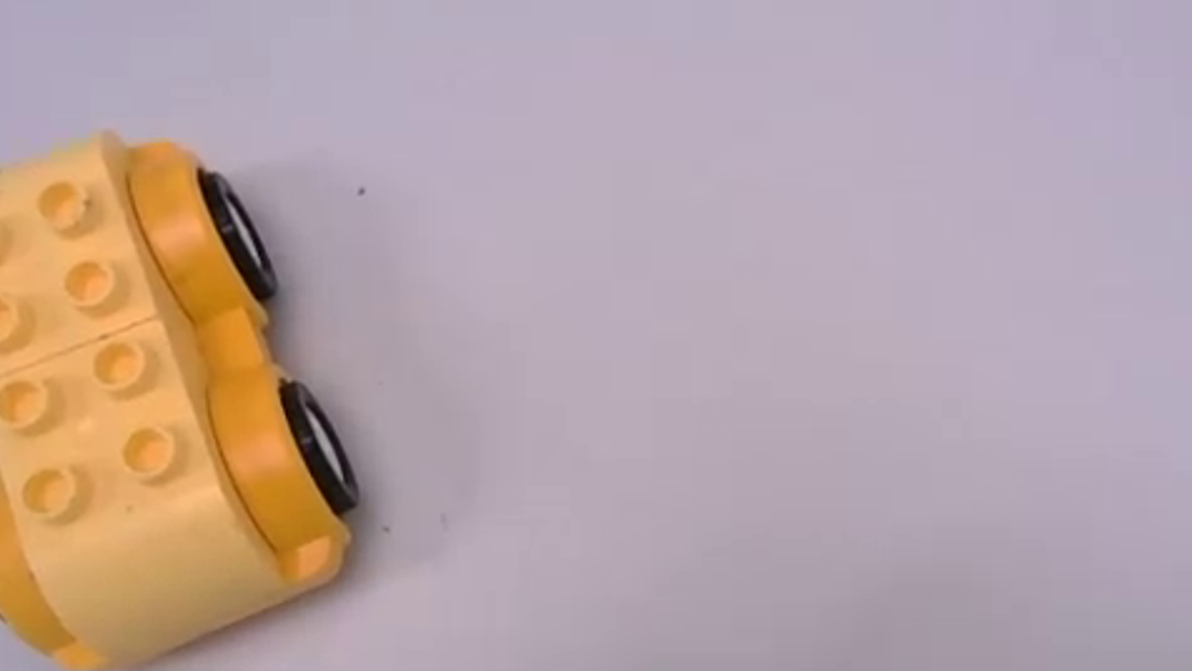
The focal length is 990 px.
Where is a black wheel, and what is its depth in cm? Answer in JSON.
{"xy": [231, 219], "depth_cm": 18.4}
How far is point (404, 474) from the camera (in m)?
0.196
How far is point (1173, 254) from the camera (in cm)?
21.6
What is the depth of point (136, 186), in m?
0.176
